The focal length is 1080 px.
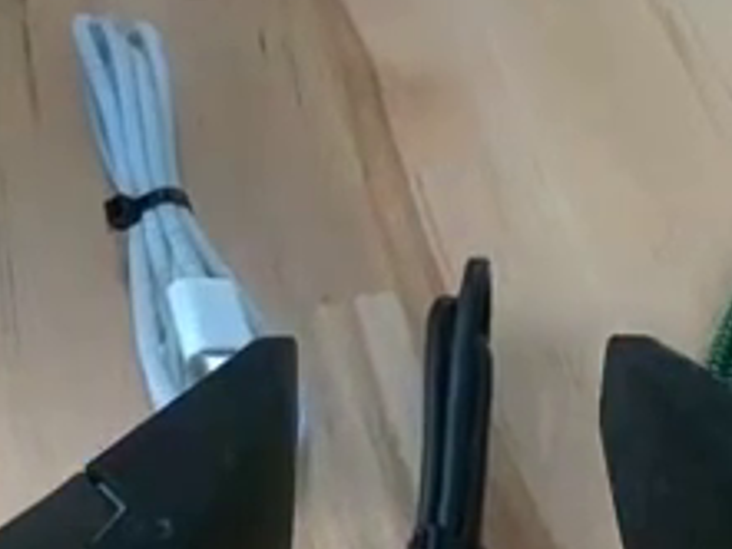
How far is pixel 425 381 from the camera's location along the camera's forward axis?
0.733 feet

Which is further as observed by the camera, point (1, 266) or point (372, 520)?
point (1, 266)

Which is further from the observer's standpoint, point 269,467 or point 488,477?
point 488,477

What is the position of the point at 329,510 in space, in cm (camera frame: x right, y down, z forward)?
(-0.7, 4.5, 21.0)

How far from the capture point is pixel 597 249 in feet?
0.794

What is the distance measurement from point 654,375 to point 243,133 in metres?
0.173

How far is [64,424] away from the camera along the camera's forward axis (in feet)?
0.705

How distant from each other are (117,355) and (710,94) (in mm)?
157

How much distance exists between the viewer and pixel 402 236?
24.1 centimetres

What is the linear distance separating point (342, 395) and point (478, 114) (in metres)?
0.081

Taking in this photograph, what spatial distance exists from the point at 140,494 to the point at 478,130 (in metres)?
0.195

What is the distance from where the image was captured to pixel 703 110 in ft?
0.864

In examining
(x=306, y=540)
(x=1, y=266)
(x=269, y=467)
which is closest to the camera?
(x=269, y=467)

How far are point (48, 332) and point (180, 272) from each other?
3.3cm

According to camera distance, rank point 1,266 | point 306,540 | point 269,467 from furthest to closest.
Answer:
point 1,266
point 306,540
point 269,467

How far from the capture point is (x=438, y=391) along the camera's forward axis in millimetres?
205

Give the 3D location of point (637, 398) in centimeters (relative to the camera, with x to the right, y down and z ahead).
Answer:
(2.3, 1.0, 9.2)

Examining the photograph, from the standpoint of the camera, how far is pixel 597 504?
0.213m

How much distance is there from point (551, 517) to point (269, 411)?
0.440 ft

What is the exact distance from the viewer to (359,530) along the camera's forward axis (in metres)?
0.208

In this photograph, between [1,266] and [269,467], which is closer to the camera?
[269,467]

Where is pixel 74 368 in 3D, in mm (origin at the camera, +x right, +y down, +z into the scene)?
(-60, 19, 221)

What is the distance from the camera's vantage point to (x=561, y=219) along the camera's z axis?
9.65 inches
